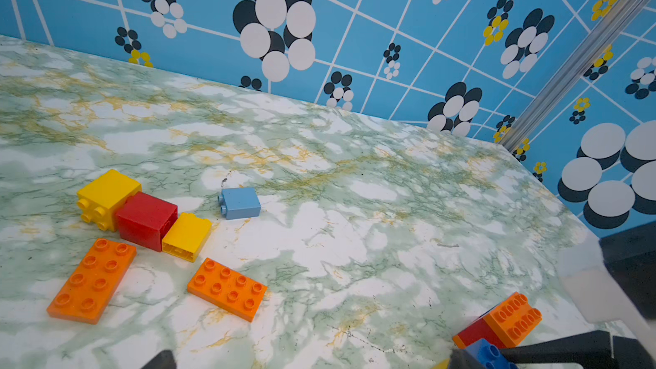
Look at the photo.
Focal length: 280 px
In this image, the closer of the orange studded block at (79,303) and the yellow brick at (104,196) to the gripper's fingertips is the orange studded block.
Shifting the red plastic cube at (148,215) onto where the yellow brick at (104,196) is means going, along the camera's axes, 3.9 cm to the left, 1.6 cm up and 0.2 cm back.
